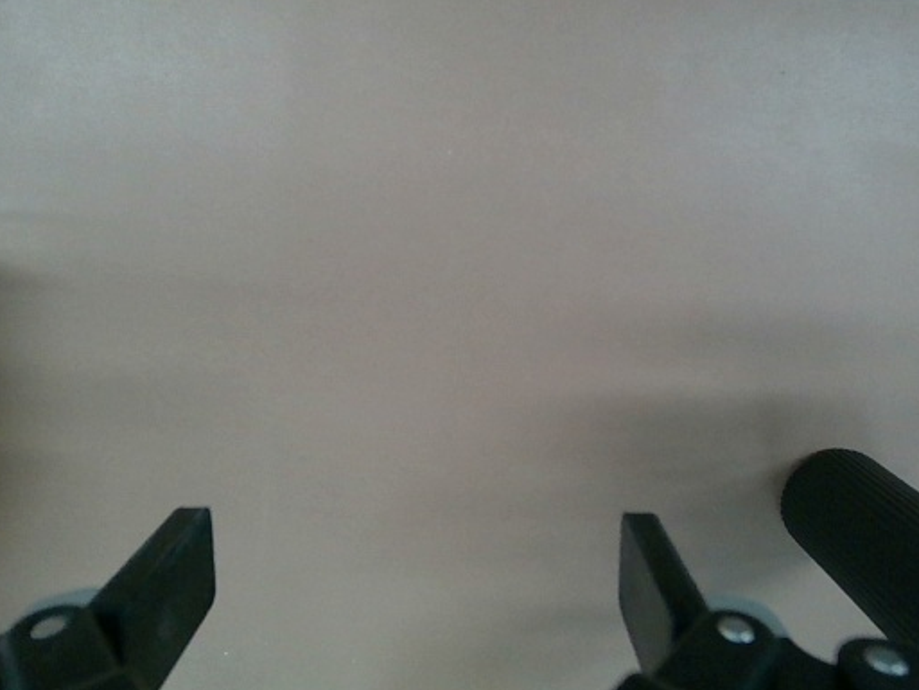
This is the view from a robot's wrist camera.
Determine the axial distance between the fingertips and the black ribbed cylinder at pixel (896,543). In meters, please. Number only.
0.277
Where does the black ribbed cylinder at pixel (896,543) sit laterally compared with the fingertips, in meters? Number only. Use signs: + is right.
0.298
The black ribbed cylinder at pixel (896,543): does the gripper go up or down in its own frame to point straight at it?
down
